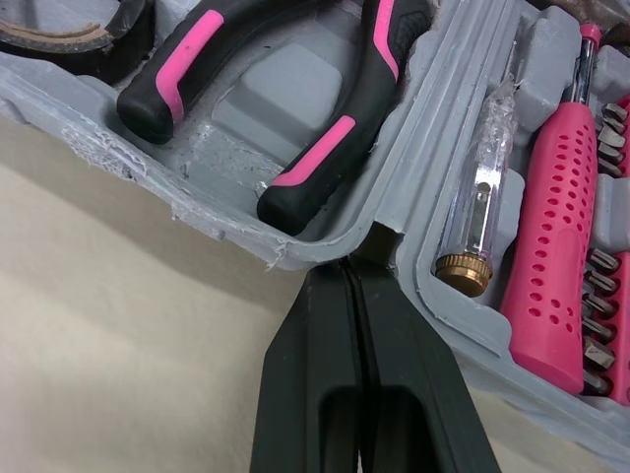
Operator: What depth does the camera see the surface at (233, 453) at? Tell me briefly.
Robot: Looks like 8.4 cm.
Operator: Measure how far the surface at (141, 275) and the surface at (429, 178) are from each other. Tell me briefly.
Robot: Around 7.1 cm, point to point.
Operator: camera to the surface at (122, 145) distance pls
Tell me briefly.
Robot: Approximately 7.2 cm.
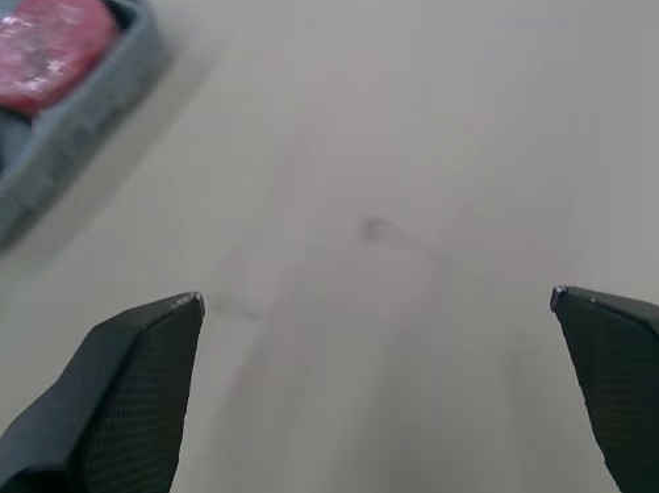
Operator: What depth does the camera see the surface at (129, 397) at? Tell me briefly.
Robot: Looks like 6.5 cm.
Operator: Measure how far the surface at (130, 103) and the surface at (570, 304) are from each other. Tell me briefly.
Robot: Around 19.5 cm, point to point.
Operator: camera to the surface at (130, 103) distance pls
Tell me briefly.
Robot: Approximately 22.2 cm.
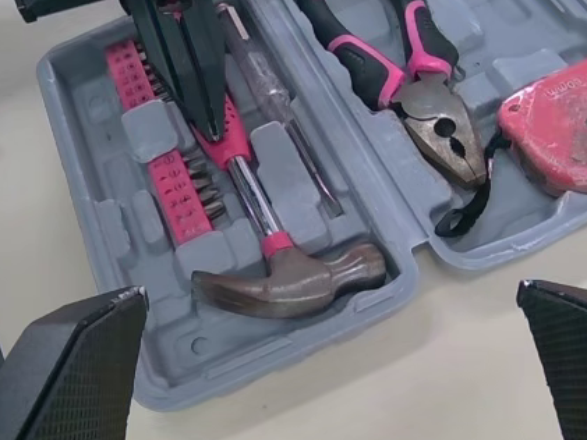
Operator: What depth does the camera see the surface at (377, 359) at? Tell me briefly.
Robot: Looks like 21.1 cm.
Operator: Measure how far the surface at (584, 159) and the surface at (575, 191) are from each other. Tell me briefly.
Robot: Around 1.4 cm, point to point.
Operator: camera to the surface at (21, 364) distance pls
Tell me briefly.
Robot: Approximately 6.5 cm.
